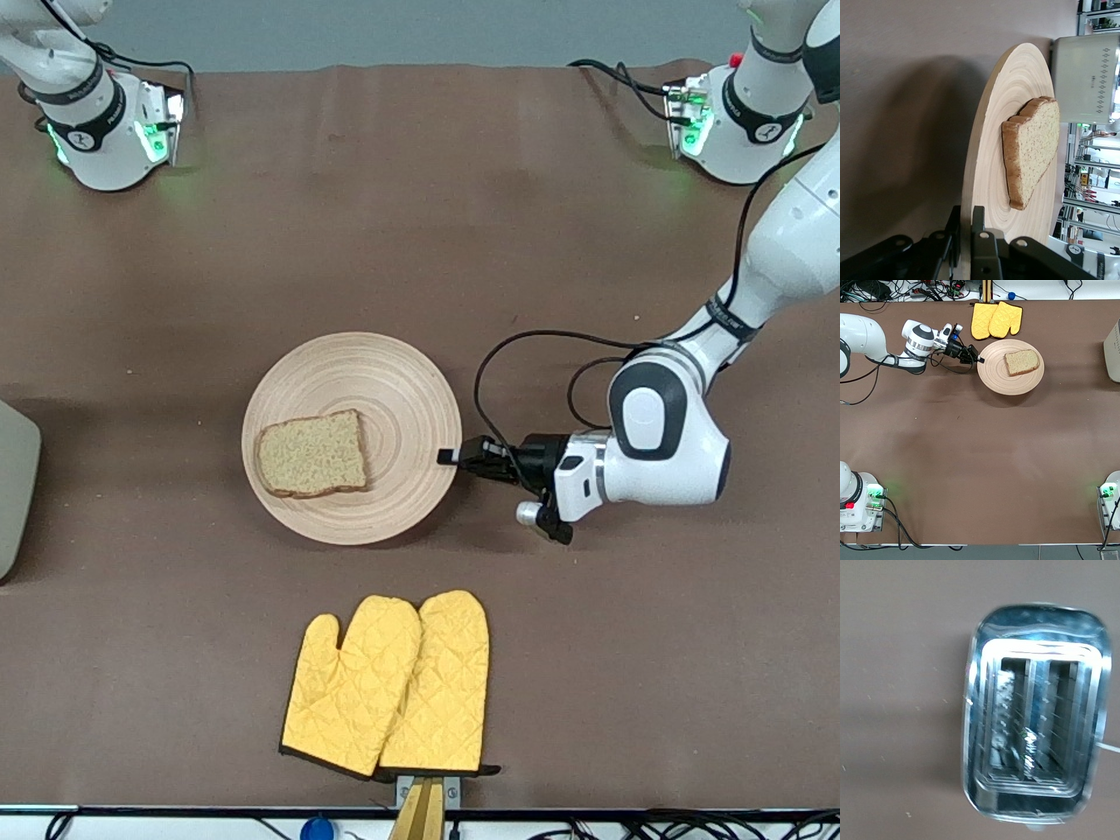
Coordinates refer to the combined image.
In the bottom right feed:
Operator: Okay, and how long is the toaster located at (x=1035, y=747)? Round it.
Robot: I make the toaster located at (x=1035, y=747) about 0.25 m.
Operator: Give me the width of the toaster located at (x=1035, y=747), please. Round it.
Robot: It's about 0.16 m across.
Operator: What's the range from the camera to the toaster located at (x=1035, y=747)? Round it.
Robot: Around 0.37 m.
